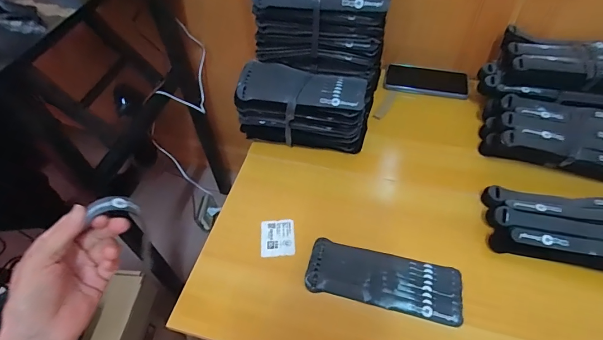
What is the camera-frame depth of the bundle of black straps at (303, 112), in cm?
59.9
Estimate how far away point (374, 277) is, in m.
0.47
